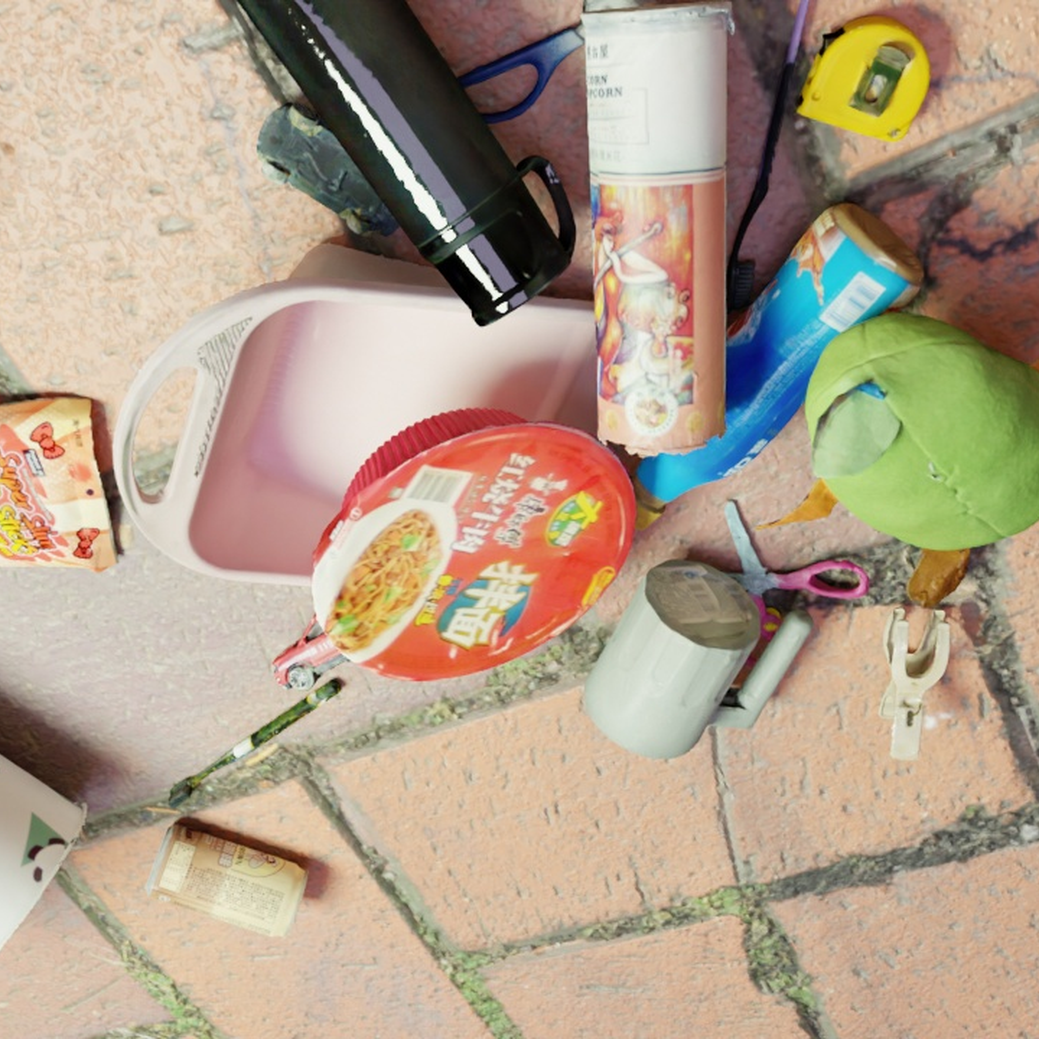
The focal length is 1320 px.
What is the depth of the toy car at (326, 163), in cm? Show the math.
Edge pixels: (264, 120), (389, 235)
Physical span across the line of sight ≈ 9.2 cm
Span in pixels = √((389 − 264)² + (235 − 120)²) = 170 px
Depth = focal length × physical span / span in pixels = 1320 × 9.2 / 170 = 71.4 cm
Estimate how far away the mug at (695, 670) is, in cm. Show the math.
Edge pixels: (734, 578), (633, 753)
Physical span across the line of sight ≈ 12.9 cm
Span in pixels = √((734 − 633)² + (753 − 578)²) = 202 px
Depth = focal length × physical span / span in pixels = 1320 × 12.9 / 202 = 84.3 cm
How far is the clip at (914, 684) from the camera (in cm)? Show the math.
Edge pixels: (904, 609), (894, 759)
Physical span across the line of sight ≈ 9.8 cm
Span in pixels = √((904 − 894)² + (759 − 609)²) = 150 px
Depth = focal length × physical span / span in pixels = 1320 × 9.8 / 150 = 86.2 cm
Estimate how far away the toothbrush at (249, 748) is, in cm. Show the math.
Edge pixels: (164, 805), (341, 679)
Physical span across the line of sight ≈ 16.1 cm
Span in pixels = √((341 − 164)² + (805 − 679)²) = 217 px
Depth = focal length × physical span / span in pixels = 1320 × 16.1 / 217 = 97.9 cm
